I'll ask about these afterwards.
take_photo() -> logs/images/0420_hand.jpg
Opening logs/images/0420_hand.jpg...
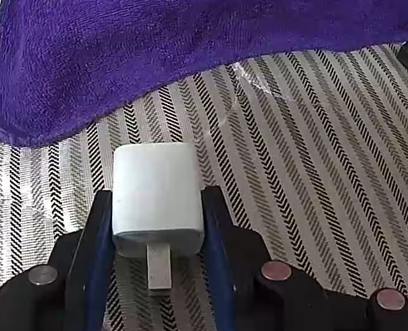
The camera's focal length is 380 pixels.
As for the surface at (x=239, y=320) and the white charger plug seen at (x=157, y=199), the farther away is the white charger plug seen at (x=157, y=199).
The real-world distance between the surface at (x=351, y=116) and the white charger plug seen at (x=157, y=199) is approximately 9.7 cm.
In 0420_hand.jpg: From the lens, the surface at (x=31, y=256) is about 11.7 cm away.
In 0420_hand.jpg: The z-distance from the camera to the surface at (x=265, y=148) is 14.5 cm.
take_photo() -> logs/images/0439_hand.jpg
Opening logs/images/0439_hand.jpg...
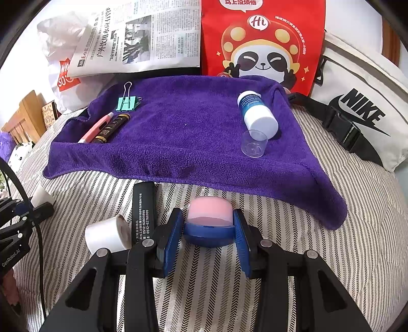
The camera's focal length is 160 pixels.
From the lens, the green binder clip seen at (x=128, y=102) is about 22.9 cm away.
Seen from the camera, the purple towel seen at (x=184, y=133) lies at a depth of 18.6 cm.
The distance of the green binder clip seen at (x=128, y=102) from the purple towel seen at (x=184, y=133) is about 14.0 cm.
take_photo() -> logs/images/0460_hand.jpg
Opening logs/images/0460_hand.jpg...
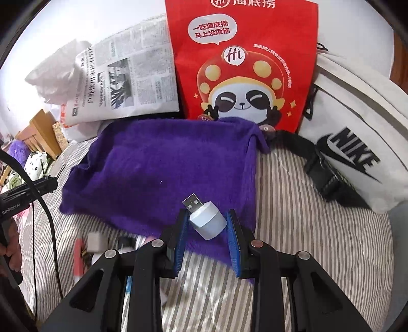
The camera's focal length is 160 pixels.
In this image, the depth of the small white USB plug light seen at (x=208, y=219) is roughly 11.6 cm.
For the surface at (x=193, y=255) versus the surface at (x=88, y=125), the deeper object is the surface at (x=88, y=125).
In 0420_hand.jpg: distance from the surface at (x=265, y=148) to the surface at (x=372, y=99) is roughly 6.1 cm
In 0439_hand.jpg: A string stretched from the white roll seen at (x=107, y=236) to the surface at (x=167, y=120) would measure 16.8 cm.
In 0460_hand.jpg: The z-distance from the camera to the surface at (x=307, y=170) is 22.4 cm.
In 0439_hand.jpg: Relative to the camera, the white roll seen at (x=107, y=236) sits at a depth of 8.7 cm.
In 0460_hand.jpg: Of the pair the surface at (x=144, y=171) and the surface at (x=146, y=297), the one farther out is the surface at (x=144, y=171).
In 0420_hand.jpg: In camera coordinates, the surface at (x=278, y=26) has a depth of 15.7 cm.
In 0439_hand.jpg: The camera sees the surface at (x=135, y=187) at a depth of 13.0 cm.
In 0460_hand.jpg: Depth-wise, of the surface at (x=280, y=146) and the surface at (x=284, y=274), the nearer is the surface at (x=284, y=274).
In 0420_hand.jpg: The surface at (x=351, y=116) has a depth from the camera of 15.6 cm.
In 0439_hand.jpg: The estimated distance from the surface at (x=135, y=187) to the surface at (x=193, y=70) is 24.4 cm.
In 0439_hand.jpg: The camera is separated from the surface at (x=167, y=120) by 20.6 cm.
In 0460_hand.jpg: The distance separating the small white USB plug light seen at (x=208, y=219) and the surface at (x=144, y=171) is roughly 18.2 cm.
